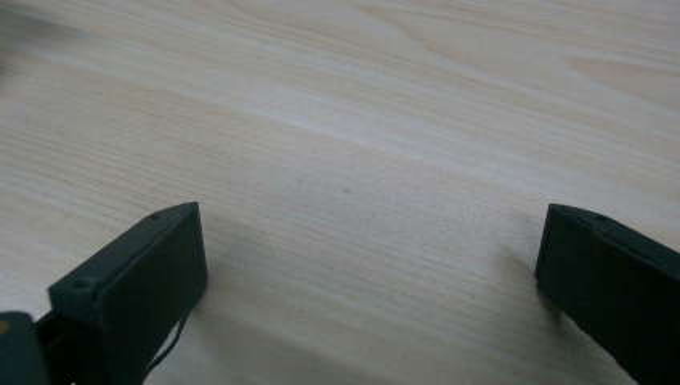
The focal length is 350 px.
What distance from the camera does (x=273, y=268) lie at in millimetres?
98

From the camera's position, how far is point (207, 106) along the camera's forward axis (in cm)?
12.4

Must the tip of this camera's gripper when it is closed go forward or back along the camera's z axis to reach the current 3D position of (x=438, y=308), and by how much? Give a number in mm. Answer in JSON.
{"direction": "back", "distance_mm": 19}

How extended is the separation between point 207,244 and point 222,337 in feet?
0.086

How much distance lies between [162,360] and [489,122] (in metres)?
0.122

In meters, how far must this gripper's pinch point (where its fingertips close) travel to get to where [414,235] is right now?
0.018

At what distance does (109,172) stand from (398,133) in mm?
95

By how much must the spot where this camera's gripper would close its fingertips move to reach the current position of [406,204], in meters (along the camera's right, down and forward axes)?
(0.012, -0.003, -0.006)

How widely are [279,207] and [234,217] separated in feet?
0.045

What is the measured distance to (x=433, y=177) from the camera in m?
0.111

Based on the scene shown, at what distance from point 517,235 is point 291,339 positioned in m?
0.071

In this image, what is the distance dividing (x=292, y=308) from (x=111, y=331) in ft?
0.152

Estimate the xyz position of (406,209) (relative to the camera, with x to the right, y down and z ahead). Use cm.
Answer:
(2.0, 0.5, 10.6)

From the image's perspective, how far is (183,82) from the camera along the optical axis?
129mm

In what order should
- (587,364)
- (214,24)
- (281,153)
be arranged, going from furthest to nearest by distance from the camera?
(214,24) > (281,153) > (587,364)

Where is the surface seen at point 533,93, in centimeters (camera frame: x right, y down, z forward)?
(7.1, -3.6, 12.8)

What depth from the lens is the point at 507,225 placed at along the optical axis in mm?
104

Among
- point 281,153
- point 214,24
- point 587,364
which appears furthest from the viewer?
point 214,24

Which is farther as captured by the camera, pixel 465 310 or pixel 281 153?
pixel 281 153

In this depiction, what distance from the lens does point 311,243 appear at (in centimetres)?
10.1

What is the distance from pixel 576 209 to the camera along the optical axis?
78 mm

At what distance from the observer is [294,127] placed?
0.120m

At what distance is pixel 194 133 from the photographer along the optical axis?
118 millimetres

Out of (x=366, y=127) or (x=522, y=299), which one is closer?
(x=522, y=299)

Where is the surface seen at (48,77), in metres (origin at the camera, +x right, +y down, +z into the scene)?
(-0.110, -0.043, 0.130)

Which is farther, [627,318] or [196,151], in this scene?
[196,151]

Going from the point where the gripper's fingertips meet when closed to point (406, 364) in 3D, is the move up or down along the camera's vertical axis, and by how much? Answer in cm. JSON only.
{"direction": "down", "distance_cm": 3.7}
